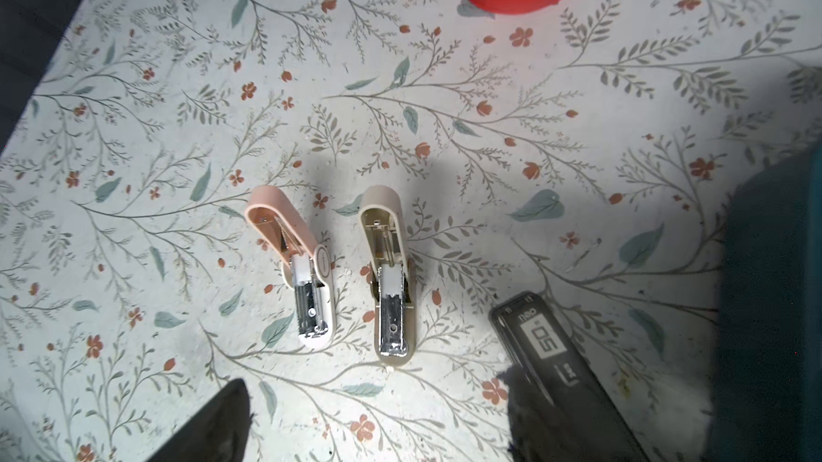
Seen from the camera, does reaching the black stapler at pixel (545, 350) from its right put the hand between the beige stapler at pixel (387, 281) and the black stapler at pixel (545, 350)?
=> No
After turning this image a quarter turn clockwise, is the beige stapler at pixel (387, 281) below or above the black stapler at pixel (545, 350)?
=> Above
